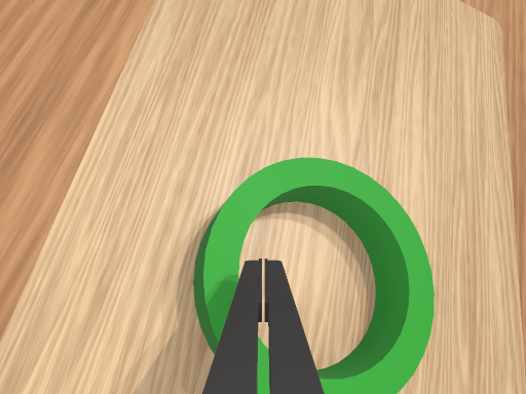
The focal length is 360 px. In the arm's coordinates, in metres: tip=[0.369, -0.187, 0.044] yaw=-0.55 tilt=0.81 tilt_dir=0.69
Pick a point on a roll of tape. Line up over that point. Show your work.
Roll of tape: at (383, 245)
Where the gripper would land if lowered straight down: (236, 278)
Offset right in the image ≈ 0.067 m
Offset up in the image ≈ 0.017 m
Image right, in the arm's axes = (cos(yaw), sin(yaw)) = (cos(-0.55), sin(-0.55)) = (0.853, -0.523)
Image up, in the arm's axes = (-sin(yaw), cos(yaw)) = (0.523, 0.853)
Move = offset right × image right + offset up × image up = 0.067 × (0.853, -0.523) + 0.017 × (0.523, 0.853) = (0.066, -0.021) m
Goal = tip + move = (0.369, -0.187) + (0.066, -0.021) = (0.435, -0.208) m
Length of the move = √(0.066² + (-0.021)²) = 0.069 m
Lined up before the move (within 0.02 m)? 0.069 ≥ 0.02, so no
